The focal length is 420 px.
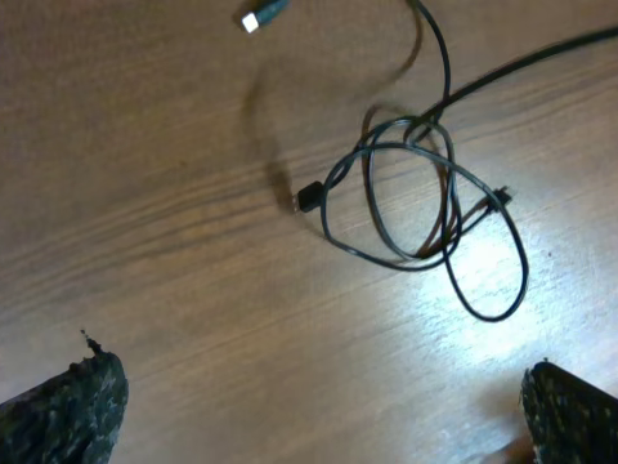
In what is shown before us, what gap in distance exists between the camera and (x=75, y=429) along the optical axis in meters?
0.079

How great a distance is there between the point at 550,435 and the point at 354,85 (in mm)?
222

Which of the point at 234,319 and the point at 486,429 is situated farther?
the point at 486,429

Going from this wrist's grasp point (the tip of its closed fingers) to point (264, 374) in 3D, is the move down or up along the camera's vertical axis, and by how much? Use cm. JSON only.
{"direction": "down", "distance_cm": 6.5}

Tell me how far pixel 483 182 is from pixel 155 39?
9.11 inches

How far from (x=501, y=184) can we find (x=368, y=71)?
13.2cm

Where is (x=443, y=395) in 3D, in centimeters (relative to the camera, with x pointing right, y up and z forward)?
(11.1, -13.4, 33.6)

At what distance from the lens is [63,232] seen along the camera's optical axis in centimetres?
24.0

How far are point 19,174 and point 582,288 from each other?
1.364 feet

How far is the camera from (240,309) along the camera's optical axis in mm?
276

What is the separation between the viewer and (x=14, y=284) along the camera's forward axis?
0.788ft

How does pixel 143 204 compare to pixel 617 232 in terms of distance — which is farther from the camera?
pixel 617 232

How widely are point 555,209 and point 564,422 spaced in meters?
0.287

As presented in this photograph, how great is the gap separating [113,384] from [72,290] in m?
0.182

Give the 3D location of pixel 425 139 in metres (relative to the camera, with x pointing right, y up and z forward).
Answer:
(0.079, 0.063, 0.280)

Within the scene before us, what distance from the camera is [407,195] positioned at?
0.937 ft

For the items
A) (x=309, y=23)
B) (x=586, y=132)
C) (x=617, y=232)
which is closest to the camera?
(x=309, y=23)

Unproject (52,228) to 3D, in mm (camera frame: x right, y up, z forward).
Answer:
(-141, 2, 238)

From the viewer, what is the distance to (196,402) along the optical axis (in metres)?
0.284

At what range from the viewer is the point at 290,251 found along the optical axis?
275 mm

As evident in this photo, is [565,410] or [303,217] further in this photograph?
[303,217]

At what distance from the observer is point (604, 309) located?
0.361 metres

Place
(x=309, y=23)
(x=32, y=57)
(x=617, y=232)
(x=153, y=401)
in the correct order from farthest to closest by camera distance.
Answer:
(x=617, y=232) → (x=153, y=401) → (x=309, y=23) → (x=32, y=57)

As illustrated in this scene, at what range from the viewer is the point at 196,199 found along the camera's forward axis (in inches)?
9.96

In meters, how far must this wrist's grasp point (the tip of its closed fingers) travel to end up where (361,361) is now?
0.225

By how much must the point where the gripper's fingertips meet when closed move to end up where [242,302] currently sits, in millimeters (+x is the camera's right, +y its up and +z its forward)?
(-48, -12, 180)

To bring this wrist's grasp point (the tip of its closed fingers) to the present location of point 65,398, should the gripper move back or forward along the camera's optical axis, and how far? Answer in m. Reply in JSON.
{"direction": "back", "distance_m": 0.020}
